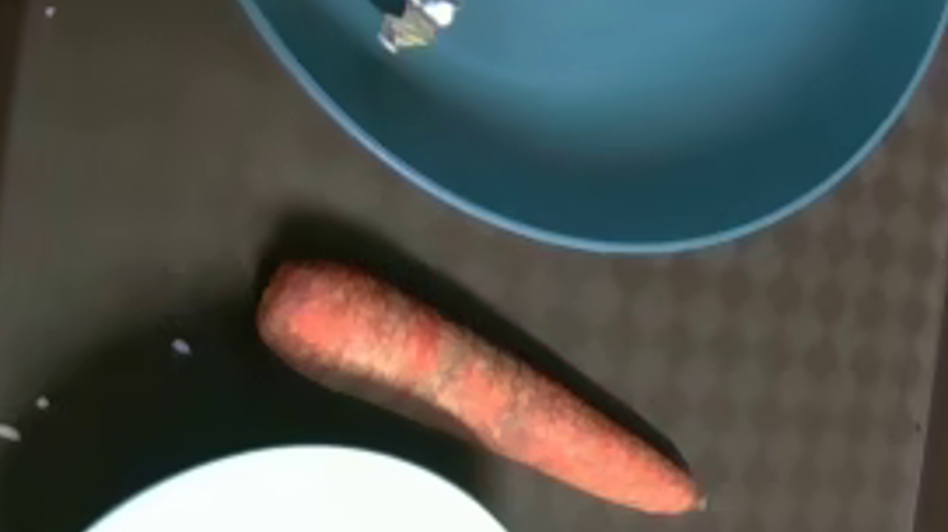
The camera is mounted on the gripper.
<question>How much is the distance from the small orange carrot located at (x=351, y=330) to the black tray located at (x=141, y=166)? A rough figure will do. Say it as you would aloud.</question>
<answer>six centimetres</answer>
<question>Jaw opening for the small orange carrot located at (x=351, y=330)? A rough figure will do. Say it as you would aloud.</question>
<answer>two centimetres</answer>
